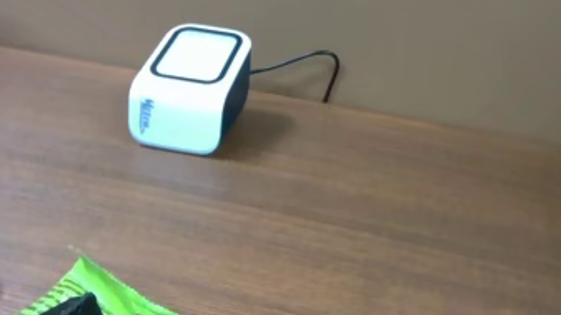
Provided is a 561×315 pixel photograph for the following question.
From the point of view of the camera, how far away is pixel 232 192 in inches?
18.36

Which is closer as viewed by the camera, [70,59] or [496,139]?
[496,139]

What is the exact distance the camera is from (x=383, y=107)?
62.5 cm

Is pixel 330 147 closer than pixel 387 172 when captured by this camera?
No

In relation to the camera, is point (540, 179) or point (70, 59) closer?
point (540, 179)

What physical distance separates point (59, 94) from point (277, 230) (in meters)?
0.330

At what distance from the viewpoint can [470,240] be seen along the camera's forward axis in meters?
0.418

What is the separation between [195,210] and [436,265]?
192 millimetres

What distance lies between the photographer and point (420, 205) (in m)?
0.461

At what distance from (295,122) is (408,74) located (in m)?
0.140

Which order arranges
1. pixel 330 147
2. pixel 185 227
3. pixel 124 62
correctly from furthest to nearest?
pixel 124 62
pixel 330 147
pixel 185 227

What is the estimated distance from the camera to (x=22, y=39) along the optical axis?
73.7cm

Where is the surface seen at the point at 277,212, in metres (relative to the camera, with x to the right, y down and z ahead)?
(-0.001, 0.044, 0.444)

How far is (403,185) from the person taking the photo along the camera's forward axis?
487mm

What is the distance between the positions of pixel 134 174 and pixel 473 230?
291 millimetres

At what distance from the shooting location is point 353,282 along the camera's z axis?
0.375 meters

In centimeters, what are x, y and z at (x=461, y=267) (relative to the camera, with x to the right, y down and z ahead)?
(13.5, 8.2, 39.1)

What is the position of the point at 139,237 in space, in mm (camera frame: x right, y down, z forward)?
(-99, 57, 412)

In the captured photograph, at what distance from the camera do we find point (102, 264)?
38.7cm

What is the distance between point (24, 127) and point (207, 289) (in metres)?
0.291

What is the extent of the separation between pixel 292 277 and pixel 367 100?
30.5 cm

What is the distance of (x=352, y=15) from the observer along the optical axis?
1.922ft

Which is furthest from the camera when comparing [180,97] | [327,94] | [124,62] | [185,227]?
[124,62]
